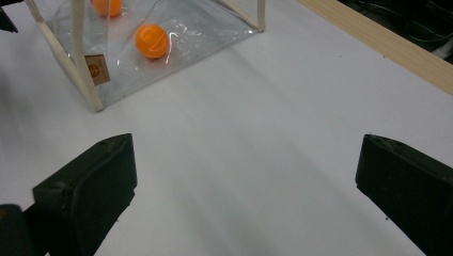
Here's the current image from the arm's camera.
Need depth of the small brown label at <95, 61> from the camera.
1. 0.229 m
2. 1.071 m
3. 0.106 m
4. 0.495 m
1
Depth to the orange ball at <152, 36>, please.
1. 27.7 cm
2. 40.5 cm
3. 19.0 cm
1
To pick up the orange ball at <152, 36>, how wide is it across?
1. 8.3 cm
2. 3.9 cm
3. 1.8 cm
2
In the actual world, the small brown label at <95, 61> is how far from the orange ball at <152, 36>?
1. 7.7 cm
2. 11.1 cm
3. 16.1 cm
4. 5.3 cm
1
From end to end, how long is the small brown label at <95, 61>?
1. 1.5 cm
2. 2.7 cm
2
